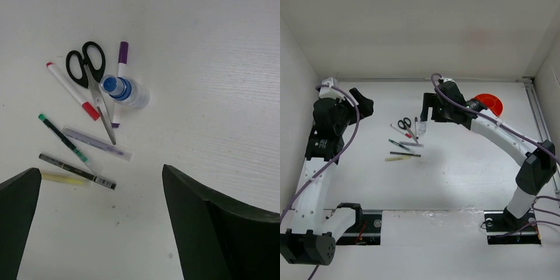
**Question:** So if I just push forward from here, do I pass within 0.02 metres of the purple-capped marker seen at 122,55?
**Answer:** No

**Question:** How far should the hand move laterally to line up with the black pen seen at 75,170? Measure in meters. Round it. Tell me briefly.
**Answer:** Estimate: 0.05 metres to the left.

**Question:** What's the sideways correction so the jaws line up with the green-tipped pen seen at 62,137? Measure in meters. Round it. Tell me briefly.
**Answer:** Maybe 0.07 metres to the left.

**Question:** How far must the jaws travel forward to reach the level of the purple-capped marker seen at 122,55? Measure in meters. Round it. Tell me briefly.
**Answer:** Roughly 0.22 metres ahead of the tips.

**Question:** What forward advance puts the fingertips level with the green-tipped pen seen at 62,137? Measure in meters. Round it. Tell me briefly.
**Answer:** Around 0.16 metres forward.

